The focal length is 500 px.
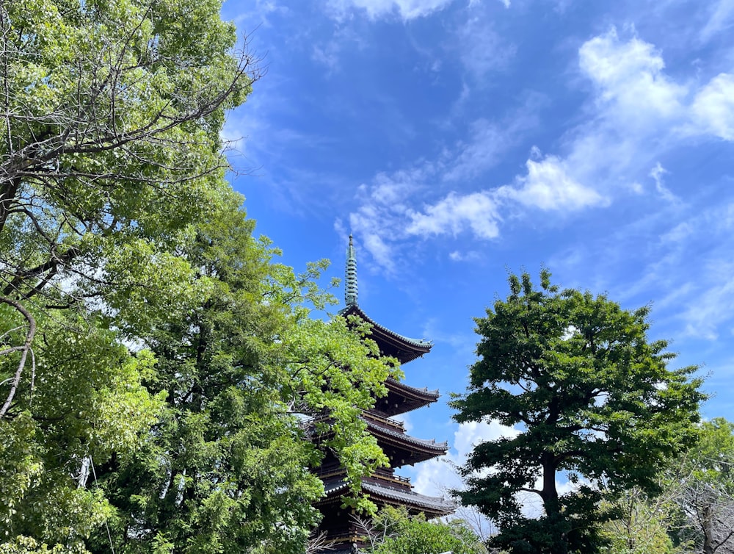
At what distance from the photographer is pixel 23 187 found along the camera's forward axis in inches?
259

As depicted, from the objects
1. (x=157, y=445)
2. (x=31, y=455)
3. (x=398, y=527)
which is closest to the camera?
(x=31, y=455)

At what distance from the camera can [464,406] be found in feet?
55.9

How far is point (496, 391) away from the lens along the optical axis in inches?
672

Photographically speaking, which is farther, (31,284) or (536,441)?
(536,441)

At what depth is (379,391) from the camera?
1301cm

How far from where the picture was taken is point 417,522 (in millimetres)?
11797

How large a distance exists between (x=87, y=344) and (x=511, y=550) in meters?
13.0

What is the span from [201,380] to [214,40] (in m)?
6.30

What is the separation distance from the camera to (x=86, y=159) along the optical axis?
5.23 meters

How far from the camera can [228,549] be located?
850 centimetres

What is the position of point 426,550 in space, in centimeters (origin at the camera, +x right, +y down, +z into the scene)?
(132, 604, 1095)

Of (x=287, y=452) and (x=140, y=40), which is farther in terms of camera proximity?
(x=287, y=452)

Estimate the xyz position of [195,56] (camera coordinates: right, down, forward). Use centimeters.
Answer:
(-283, -364, 818)

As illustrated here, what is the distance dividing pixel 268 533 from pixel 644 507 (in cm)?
1208

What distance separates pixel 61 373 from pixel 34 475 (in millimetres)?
1333

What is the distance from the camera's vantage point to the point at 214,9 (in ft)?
27.3

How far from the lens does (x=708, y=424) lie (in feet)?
76.9

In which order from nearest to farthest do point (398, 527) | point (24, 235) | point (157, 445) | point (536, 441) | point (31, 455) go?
point (31, 455)
point (24, 235)
point (157, 445)
point (398, 527)
point (536, 441)

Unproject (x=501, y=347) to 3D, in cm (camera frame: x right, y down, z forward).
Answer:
(459, 241, 1688)

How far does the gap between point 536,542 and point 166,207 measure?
13660 mm

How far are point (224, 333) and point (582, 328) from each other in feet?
41.1
